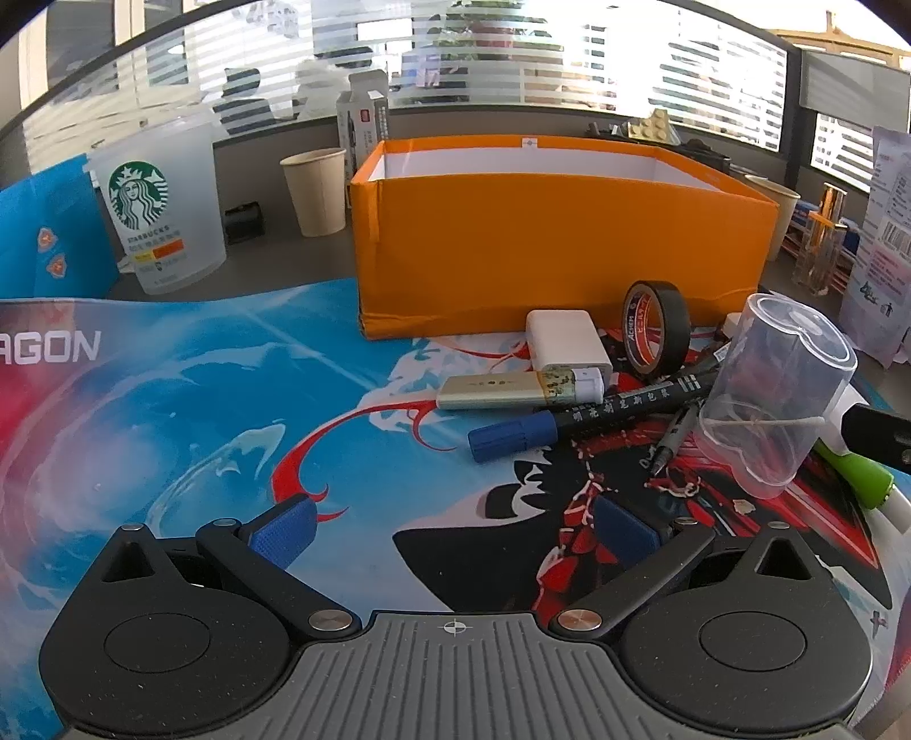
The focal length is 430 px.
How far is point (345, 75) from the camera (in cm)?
42.0
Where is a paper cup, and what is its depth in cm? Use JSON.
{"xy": [315, 190], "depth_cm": 40.3}
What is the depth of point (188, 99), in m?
0.394
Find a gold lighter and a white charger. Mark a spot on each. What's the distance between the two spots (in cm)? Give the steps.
Gold lighter: at (501, 391), depth ≈ 20.5 cm
White charger: at (566, 347), depth ≈ 22.3 cm
Offset across the image ≈ 4.4 cm
Depth offset = 22.3 − 20.5 = 1.8 cm
Total distance = √(offset across the image² + depth offset²) = √(4.4² + 1.8²) = 4.8 cm
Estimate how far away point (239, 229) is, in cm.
45.4
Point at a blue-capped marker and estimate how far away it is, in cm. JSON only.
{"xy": [586, 413], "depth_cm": 18.9}
